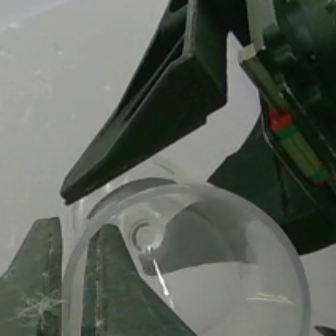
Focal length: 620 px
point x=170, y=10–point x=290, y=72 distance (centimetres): 7.1
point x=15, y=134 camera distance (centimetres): 63.9
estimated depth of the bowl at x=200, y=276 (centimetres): 15.4
